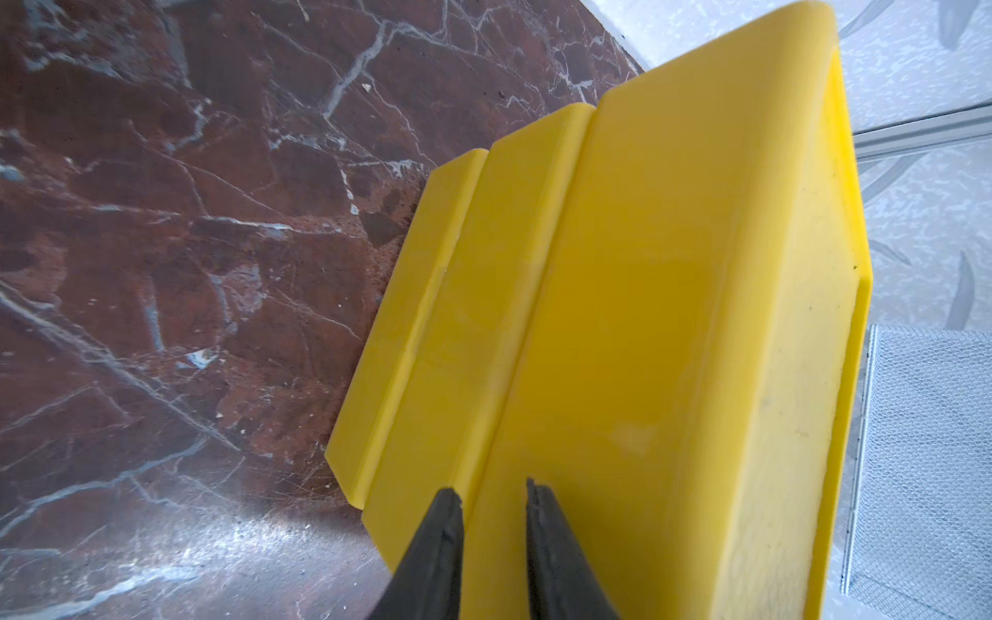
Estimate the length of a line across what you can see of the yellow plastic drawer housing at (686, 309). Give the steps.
Physical size ≈ 23.0 cm
Edge pixels: (432, 308), (867, 311)
Size in pixels = sqrt((867 - 432)^2 + (311 - 308)^2) = 435 px
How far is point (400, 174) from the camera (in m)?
0.256
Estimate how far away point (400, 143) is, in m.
0.254
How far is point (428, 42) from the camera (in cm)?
26.2
